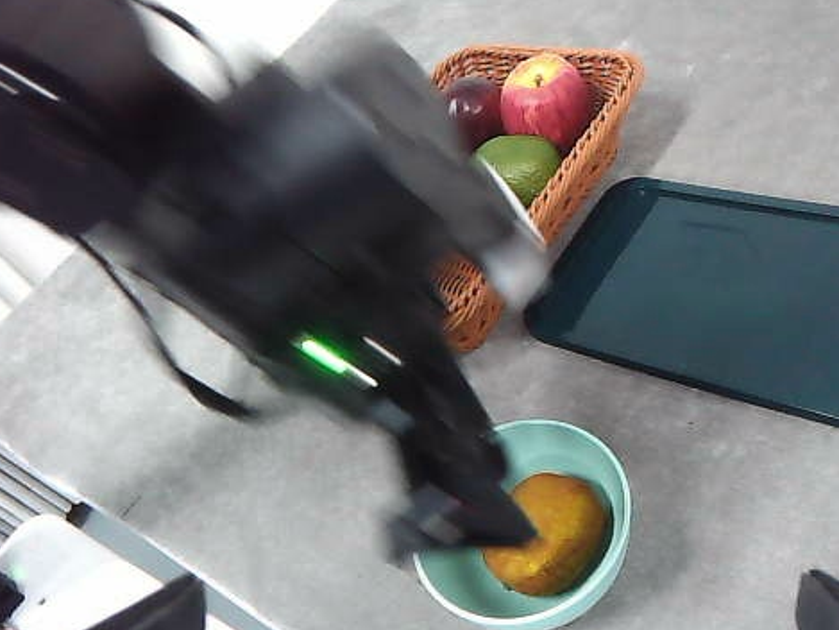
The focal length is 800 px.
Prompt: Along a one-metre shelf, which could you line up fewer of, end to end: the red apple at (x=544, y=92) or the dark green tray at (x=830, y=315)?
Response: the dark green tray

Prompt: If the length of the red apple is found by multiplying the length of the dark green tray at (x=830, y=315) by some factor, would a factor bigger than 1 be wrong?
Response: yes

